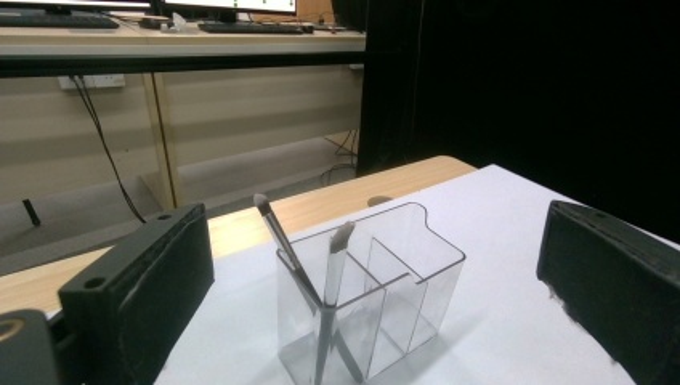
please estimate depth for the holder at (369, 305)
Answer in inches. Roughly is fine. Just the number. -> 8
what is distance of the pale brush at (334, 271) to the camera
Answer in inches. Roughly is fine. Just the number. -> 7
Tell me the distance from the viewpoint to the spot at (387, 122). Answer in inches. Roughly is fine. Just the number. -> 58
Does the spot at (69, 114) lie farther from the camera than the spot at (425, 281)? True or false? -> True
